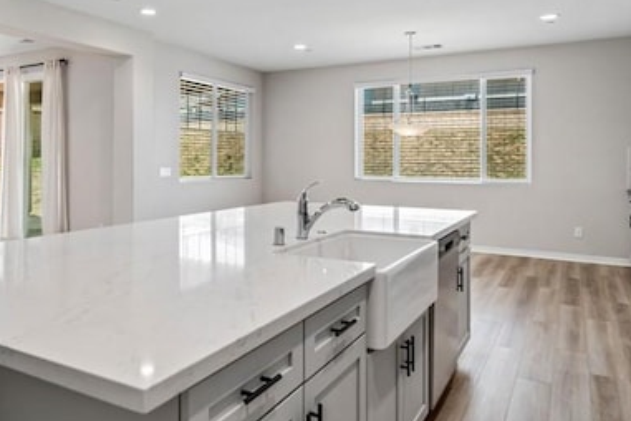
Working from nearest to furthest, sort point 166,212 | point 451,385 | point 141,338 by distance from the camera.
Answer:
point 141,338 < point 451,385 < point 166,212

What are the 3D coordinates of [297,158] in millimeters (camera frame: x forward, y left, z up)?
(8507, 316, 854)

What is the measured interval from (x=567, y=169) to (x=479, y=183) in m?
1.05

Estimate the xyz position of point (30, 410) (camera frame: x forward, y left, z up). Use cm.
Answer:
(110, 62, -43)

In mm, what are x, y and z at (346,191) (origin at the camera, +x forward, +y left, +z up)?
(8183, -467, 301)

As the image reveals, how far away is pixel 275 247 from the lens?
2.02 metres

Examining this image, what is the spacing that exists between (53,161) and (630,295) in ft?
21.9

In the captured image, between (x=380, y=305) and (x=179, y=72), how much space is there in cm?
590

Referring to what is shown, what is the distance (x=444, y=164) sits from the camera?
7536 millimetres

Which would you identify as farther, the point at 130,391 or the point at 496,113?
the point at 496,113

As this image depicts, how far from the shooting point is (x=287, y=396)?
123 centimetres

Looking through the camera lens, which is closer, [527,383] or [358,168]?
[527,383]

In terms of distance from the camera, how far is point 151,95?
609 centimetres

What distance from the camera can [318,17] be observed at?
5.39 meters

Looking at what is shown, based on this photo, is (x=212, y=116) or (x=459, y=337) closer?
(x=459, y=337)

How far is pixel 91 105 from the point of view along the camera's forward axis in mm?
6434

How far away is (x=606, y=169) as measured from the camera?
6601 mm

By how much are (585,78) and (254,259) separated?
6.23 metres

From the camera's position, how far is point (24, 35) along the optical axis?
472 centimetres

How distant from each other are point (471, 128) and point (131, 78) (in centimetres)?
450

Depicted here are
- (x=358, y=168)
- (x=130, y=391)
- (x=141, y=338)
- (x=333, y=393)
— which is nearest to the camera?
(x=130, y=391)

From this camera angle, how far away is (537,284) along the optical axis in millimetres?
5511

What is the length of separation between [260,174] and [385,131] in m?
2.20
